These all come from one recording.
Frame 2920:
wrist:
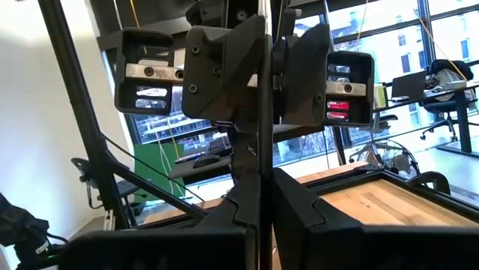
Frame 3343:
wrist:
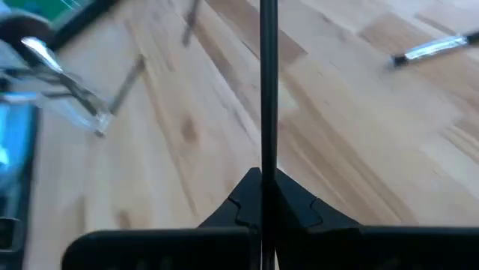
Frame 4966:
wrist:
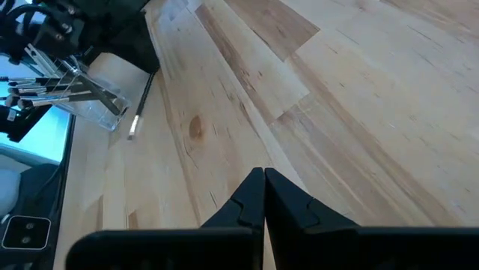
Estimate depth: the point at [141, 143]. ~1.0 ft
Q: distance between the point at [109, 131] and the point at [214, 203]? ~0.8 ft
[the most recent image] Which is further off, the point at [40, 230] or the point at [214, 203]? The point at [40, 230]
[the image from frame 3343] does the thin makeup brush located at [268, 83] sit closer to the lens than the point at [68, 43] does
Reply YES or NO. YES
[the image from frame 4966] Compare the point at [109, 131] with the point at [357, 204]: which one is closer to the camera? The point at [357, 204]
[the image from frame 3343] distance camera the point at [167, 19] ~1.3 ft
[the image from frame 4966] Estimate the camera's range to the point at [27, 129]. ~2.1 ft
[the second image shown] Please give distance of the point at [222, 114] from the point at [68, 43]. ~1.7 ft
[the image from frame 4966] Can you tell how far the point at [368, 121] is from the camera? ~0.5 ft
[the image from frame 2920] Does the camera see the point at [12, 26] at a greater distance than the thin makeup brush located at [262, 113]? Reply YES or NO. YES
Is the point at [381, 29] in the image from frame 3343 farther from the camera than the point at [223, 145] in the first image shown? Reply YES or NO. NO
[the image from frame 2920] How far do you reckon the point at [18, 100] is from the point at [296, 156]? ~10.9 ft
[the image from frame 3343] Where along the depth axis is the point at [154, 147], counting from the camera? ~0.9 ft
